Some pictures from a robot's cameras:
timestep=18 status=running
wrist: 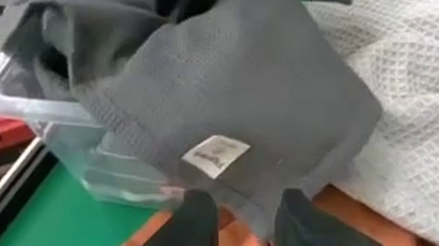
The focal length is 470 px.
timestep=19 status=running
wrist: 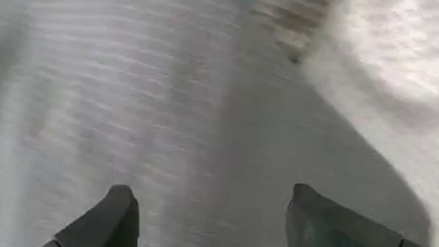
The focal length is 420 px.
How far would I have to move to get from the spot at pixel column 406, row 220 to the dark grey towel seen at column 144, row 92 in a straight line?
10.3 centimeters

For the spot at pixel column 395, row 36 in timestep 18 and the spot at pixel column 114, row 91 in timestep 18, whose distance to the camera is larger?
The spot at pixel column 395, row 36 in timestep 18

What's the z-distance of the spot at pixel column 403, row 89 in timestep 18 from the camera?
35.5 centimeters

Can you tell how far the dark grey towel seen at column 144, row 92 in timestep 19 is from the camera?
13.8 centimeters

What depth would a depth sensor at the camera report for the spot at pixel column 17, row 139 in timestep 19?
15.1 centimeters

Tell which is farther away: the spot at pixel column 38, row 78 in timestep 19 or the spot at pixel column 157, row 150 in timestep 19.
The spot at pixel column 38, row 78 in timestep 19

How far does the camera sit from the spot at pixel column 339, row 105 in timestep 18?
26.7 centimeters

